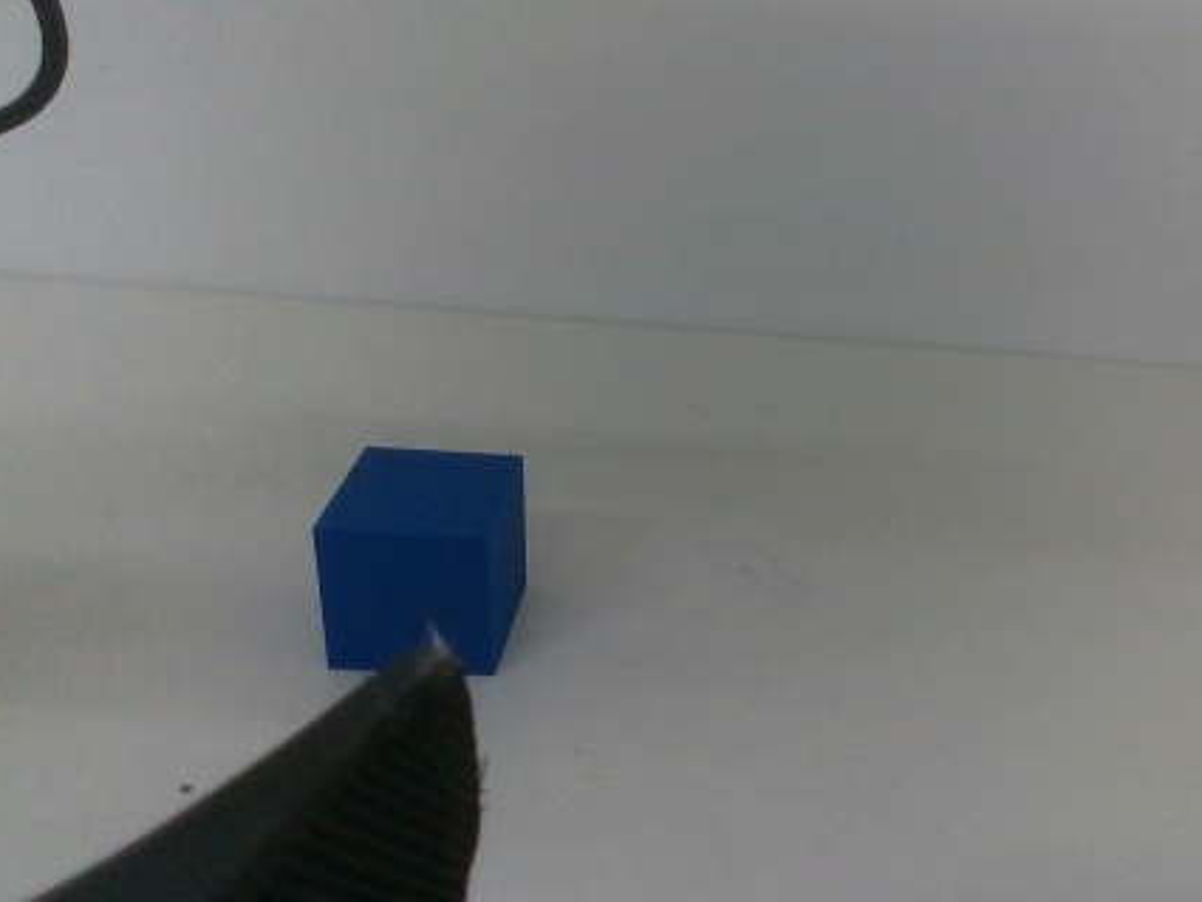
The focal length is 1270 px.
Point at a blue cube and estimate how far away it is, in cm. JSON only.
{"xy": [425, 555], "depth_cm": 37.1}
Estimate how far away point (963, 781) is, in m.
0.37
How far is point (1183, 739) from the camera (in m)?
0.39
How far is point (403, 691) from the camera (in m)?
0.10
